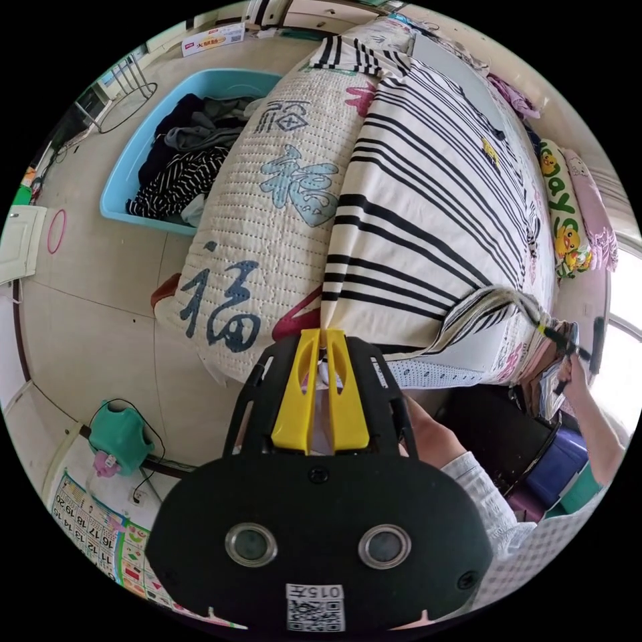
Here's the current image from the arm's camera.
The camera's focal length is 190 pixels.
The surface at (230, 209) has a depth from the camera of 6 inches.
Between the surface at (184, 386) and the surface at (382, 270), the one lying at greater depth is the surface at (184, 386).
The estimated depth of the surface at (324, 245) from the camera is 8 inches.
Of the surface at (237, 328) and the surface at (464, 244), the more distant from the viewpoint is the surface at (464, 244).
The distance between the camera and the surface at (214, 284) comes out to 7 inches.
